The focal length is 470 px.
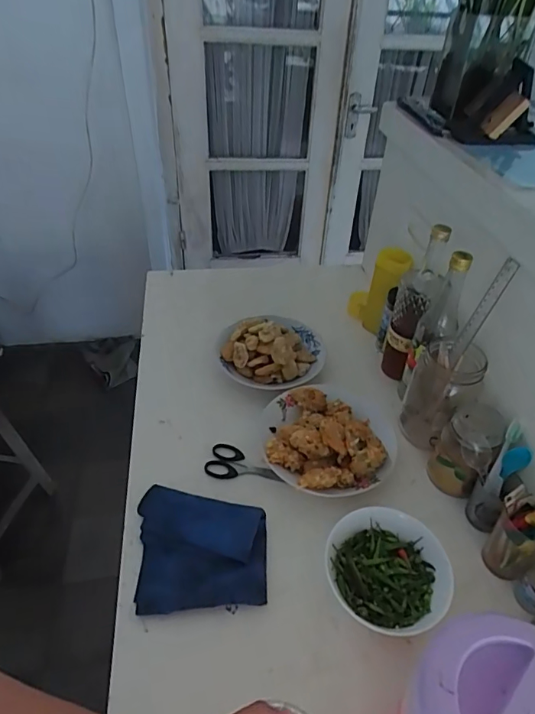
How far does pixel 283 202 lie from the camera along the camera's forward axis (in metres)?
1.89

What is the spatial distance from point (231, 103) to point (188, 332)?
1251 mm

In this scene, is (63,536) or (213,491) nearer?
(213,491)

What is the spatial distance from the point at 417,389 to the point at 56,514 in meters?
1.26

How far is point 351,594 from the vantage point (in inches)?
21.21

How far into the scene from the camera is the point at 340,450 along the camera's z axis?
2.149 feet

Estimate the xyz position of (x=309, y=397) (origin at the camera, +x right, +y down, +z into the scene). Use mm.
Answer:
(67, 64, 741)

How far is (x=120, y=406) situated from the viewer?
1.76m

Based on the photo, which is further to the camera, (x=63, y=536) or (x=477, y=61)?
(x=63, y=536)

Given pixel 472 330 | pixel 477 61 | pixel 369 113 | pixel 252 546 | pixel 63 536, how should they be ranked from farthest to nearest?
pixel 369 113, pixel 63 536, pixel 477 61, pixel 472 330, pixel 252 546

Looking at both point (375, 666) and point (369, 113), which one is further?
point (369, 113)

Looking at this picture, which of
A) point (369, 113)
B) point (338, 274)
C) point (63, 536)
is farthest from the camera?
point (369, 113)

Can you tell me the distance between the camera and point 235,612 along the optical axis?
21.53 inches

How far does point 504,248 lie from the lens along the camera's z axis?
2.006ft

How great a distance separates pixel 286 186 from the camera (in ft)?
6.01

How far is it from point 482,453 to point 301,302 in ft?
2.16

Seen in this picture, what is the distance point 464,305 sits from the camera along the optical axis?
2.205ft

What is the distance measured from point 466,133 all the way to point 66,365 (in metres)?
1.59

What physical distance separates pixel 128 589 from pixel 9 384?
150.4cm

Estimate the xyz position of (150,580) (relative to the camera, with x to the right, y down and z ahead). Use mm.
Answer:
(-139, 265, 564)

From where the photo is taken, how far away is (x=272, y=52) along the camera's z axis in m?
1.49

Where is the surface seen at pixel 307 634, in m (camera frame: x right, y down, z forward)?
(0.044, 0.307, 0.525)

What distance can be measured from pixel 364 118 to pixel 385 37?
0.787ft
